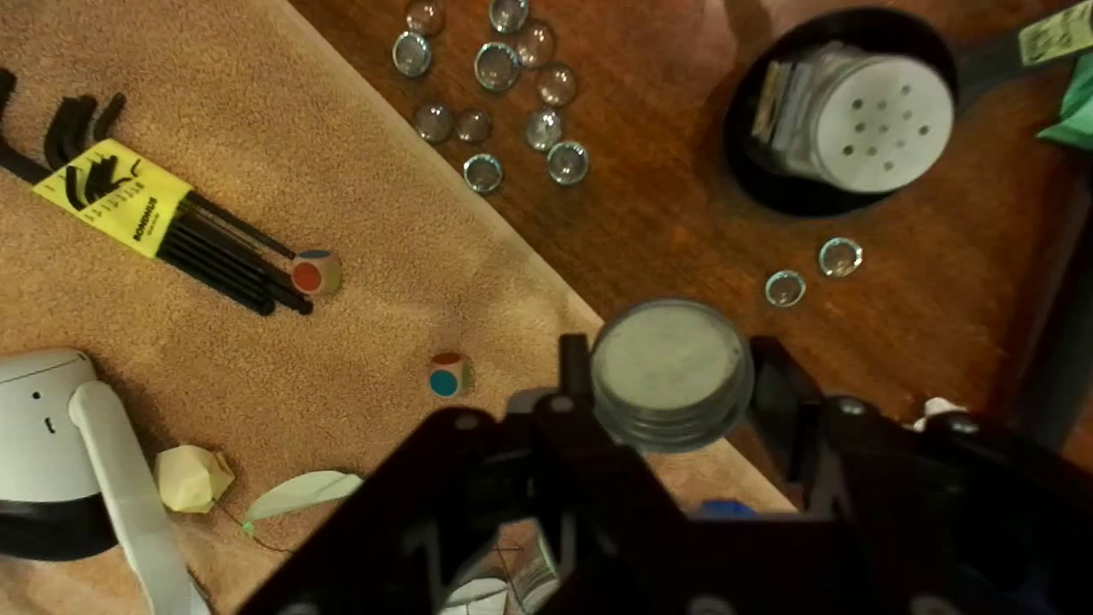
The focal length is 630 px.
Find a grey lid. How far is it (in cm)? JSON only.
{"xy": [665, 354], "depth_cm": 17.3}
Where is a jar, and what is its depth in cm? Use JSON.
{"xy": [885, 125], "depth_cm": 19.4}
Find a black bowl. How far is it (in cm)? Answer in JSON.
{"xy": [742, 159], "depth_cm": 27.3}
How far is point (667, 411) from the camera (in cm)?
17.6
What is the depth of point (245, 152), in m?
0.328
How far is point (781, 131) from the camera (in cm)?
23.5
